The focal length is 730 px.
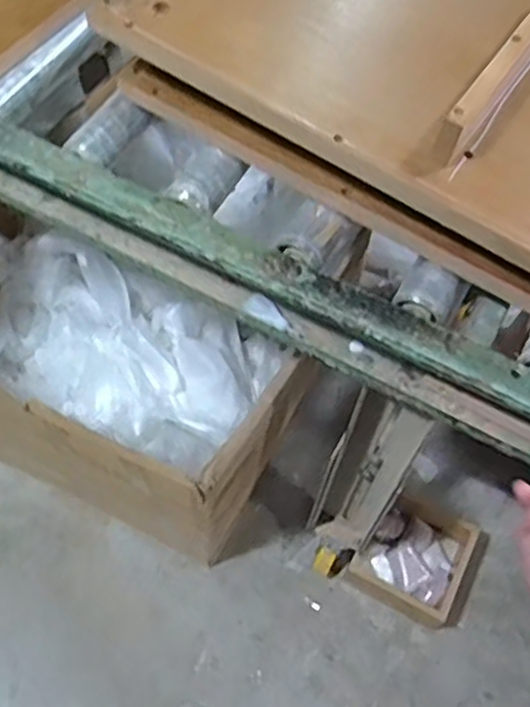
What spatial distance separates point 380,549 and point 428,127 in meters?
0.822

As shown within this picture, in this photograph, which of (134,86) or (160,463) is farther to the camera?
(160,463)

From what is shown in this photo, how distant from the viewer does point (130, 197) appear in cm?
84.2

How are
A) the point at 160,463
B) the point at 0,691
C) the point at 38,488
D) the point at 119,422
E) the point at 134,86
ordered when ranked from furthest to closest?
the point at 38,488 > the point at 0,691 > the point at 119,422 > the point at 160,463 > the point at 134,86

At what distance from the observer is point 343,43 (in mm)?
815

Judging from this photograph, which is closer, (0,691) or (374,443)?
(374,443)

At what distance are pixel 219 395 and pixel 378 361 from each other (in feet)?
1.201

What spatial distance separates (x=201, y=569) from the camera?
135.6 centimetres

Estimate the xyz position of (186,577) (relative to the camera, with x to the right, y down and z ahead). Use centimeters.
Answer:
(-14.5, 41.4, 135.2)

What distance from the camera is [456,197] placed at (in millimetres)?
710

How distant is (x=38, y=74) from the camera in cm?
94.7

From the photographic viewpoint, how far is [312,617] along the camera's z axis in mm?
1327

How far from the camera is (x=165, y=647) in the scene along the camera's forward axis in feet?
4.246

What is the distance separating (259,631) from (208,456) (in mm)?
429

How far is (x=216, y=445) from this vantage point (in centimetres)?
110.9

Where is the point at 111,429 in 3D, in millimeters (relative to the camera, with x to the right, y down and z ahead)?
(-233, 115, 1107)

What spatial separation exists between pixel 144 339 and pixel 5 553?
0.535m

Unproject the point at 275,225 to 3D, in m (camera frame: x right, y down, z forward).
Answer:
(0.021, -0.253, 1.430)

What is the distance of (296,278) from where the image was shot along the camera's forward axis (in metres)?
0.791

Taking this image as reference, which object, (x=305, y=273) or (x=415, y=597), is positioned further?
(x=415, y=597)

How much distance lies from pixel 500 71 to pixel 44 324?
833mm

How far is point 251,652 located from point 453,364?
776 millimetres

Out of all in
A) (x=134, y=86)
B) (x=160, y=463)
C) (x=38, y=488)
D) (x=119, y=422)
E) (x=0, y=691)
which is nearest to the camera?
(x=134, y=86)
